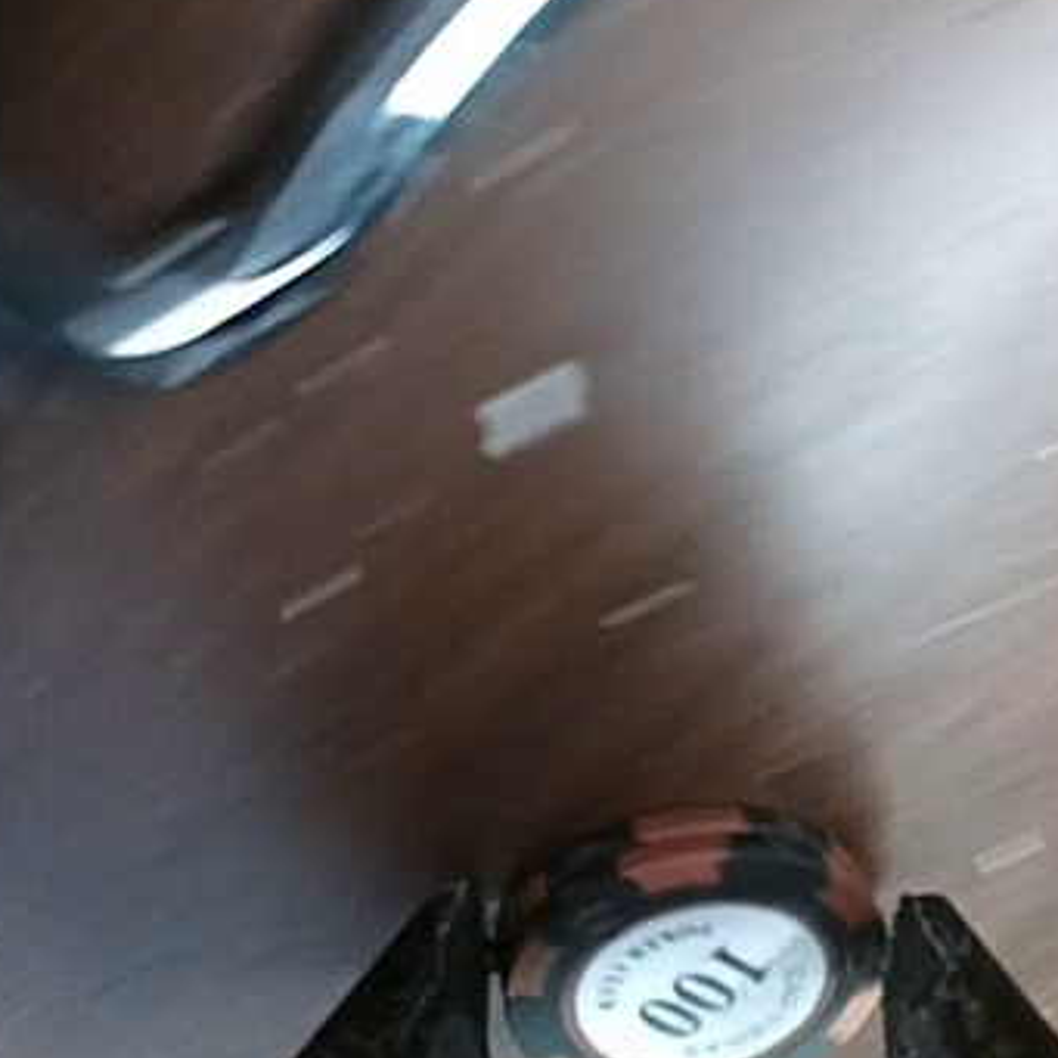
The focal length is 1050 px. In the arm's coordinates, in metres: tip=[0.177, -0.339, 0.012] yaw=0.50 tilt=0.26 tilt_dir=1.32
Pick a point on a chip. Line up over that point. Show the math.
Chip: pixel (693, 957)
Spot straight below the gripper: (687, 948)
Offset right in the picture ≈ 0.000 m
Offset up in the picture ≈ 0.004 m
Picture right, in the arm's axes = (cos(yaw), sin(yaw)) = (cos(0.50), sin(0.50)) = (0.878, 0.479)
Picture up, in the arm's axes = (-sin(yaw), cos(yaw)) = (-0.479, 0.878)
Move = offset right × picture right + offset up × picture up = 0.000 × (0.878, 0.479) + 0.004 × (-0.479, 0.878) = (-0.002, 0.004) m
Goal = tip + move = (0.177, -0.339) + (-0.002, 0.004) = (0.175, -0.335) m
Distance to move = √((-0.002)² + 0.004²) = 0.004 m
Lined up before the move (within 0.02 m)? 0.004 < 0.02, so yes
